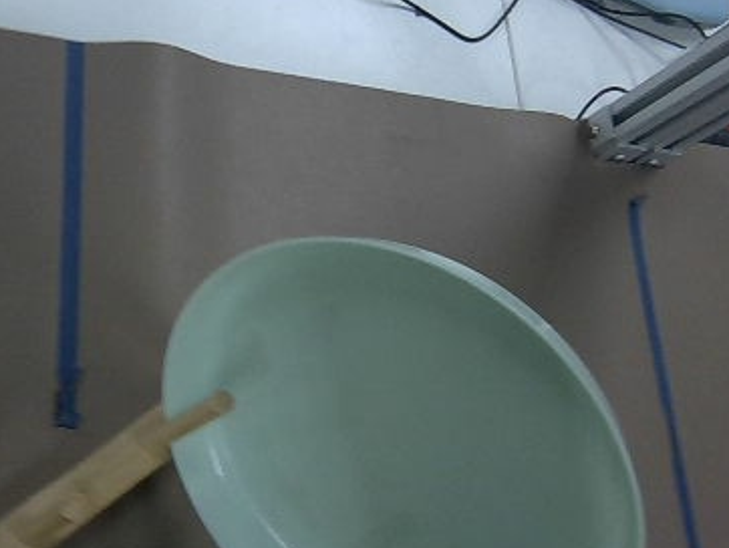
Prompt: Tell me the distance between the camera and the pegs at (206, 412). In cm, please. Round it.
Response: 39 centimeters

Prompt: Can you tell me whether the surface at (75, 299) or the surface at (570, 279) is closer to the camera?
Response: The surface at (75, 299)

Prompt: So how far away from us is the surface at (617, 67) in this picture (cm)? Round it.
Response: 89 centimeters

Prompt: camera distance: the surface at (701, 208) less than the surface at (268, 518)? Return a boolean.
Response: False

Prompt: Say the depth of the surface at (246, 23). In cm, please. Round it.
Response: 71 centimeters

Prompt: Compute the depth of the surface at (274, 184) in camera coordinates. In cm, please. Round it.
Response: 55 centimeters

